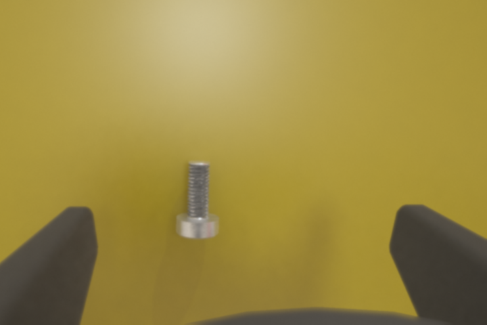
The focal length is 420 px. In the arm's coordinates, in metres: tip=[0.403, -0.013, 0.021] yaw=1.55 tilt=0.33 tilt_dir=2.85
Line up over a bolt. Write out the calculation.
Bolt: pixel (197, 206)
Where the gripper would land: (221, 194)
Gap right in the image ≈ -0.010 m
Gap up in the image ≈ -0.002 m
Image right, in the arm's axes = (cos(yaw), sin(yaw)) = (cos(1.55), sin(1.55)) = (0.021, 1.000)
Image up, in the arm's axes = (-sin(yaw), cos(yaw)) = (-1.000, 0.021)
Move = gap right * image right + gap up * image up = -0.010 * (0.021, 1.000) + (-0.002) * (-1.000, 0.021) = (0.002, -0.010) m
Goal = tip + move = (0.403, -0.013) + (0.002, -0.010) = (0.405, -0.023) m
Distance to move = sqrt(0.002^2 + (-0.010)^2) = 0.010 m
Lined up before the move (within 0.02 m)? 0.010 < 0.02, so yes
